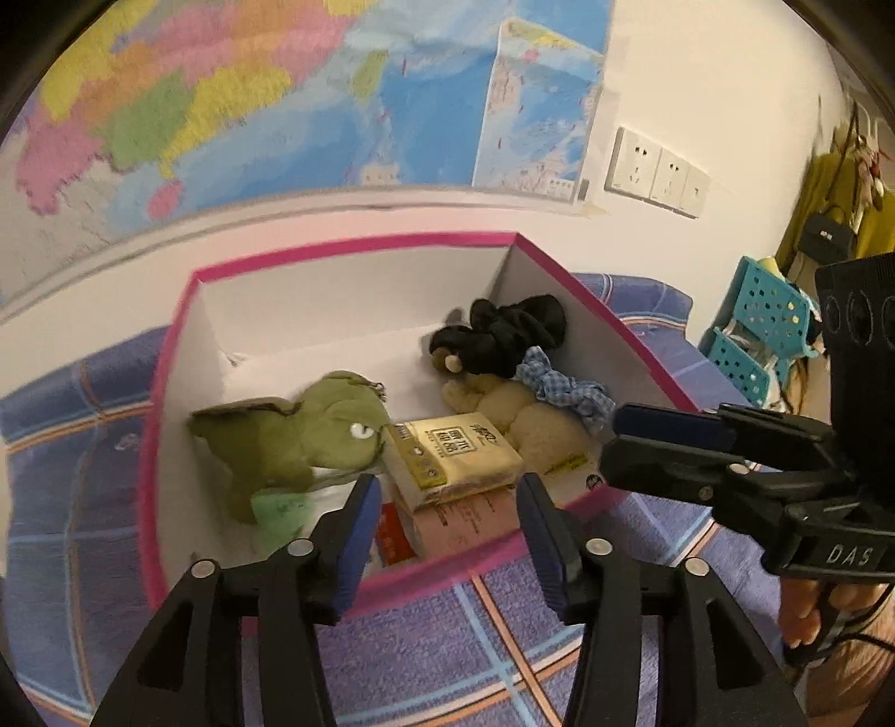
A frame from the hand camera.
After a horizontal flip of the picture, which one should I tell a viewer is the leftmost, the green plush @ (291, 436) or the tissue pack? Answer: the tissue pack
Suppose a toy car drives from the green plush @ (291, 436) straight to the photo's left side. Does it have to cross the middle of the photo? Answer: no
